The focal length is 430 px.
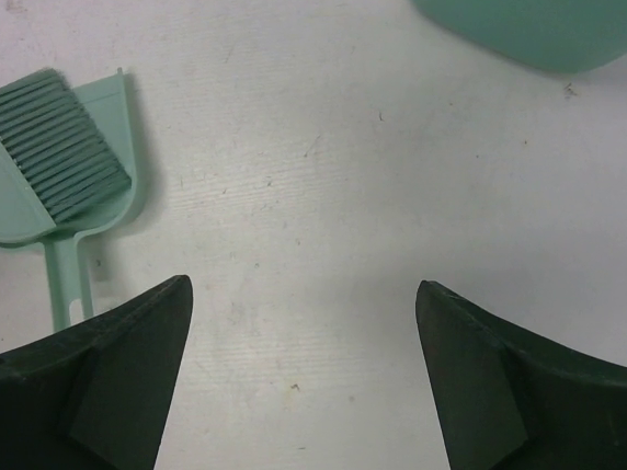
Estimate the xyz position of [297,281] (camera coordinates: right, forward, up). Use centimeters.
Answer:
(-1.3, 34.2, -3.6)

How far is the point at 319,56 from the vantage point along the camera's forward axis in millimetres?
337

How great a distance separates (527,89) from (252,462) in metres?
0.366

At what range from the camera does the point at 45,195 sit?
0.331 m

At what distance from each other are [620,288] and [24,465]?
0.383m

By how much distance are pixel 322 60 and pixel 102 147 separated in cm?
19.0

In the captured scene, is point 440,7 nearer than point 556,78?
Yes

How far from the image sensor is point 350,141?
33.7cm

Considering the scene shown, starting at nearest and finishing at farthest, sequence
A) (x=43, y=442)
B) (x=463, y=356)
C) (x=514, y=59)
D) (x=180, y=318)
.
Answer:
(x=43, y=442)
(x=463, y=356)
(x=180, y=318)
(x=514, y=59)

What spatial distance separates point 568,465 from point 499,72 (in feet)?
1.067

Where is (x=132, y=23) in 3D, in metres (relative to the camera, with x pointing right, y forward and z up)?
(-0.147, 0.345, 0.171)

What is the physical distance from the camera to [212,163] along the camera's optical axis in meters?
0.344

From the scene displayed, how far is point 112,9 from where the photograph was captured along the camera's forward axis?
0.346 metres

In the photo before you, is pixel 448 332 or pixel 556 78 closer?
pixel 448 332

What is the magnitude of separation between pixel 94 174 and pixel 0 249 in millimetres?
107

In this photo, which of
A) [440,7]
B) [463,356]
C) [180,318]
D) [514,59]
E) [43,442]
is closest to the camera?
[43,442]

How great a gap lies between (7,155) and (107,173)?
77mm

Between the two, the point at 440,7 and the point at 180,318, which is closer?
the point at 180,318

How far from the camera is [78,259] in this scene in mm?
345

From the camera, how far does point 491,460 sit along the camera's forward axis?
0.089 m

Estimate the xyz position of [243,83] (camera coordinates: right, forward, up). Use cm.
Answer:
(-5.5, 34.1, 12.0)

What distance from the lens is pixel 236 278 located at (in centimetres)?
34.5

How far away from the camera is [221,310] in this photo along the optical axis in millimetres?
346
